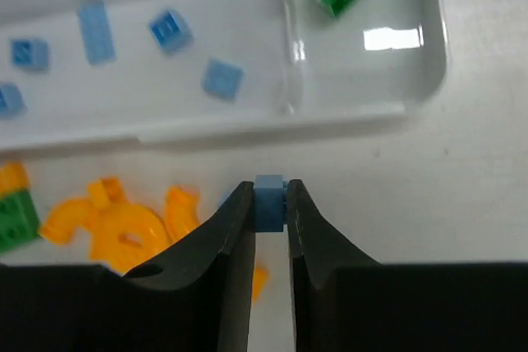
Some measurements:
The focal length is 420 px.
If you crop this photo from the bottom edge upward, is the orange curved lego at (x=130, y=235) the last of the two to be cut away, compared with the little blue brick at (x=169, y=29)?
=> no
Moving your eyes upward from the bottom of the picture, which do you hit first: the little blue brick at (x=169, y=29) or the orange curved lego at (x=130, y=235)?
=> the orange curved lego
